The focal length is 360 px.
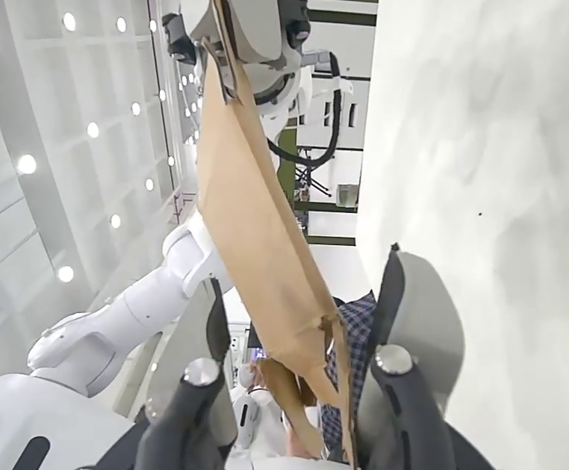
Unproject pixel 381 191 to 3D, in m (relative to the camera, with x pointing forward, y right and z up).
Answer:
(0.561, 0.153, 0.068)

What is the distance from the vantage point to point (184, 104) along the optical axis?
22.025 ft

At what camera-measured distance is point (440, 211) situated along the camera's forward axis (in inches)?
13.62

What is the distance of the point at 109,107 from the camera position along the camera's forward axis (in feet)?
18.587

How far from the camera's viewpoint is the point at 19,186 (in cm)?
435.9

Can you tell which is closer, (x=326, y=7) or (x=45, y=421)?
(x=45, y=421)

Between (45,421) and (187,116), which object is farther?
(187,116)

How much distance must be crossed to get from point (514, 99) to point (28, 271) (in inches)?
205.68

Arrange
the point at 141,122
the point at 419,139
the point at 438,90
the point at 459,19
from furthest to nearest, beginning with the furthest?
the point at 141,122, the point at 419,139, the point at 438,90, the point at 459,19

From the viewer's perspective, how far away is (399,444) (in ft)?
0.218

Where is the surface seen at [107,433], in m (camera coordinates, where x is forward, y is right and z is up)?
(0.443, -0.231, -0.254)

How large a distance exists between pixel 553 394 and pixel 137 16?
24.522ft

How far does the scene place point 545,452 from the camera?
0.177 metres

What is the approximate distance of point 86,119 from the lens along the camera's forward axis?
523.8 cm

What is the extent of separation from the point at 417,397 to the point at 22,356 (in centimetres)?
529.8

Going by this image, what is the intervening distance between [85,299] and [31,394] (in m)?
5.323

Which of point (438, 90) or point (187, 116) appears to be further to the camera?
point (187, 116)

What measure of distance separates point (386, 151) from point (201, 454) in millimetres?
528

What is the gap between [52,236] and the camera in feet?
15.808

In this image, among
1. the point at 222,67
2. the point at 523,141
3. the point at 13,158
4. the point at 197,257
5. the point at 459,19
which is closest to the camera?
the point at 222,67

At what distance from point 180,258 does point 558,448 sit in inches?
19.83

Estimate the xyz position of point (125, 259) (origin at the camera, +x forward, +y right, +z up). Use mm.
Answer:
(5897, -2544, -400)

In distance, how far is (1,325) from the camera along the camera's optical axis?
3.948 metres
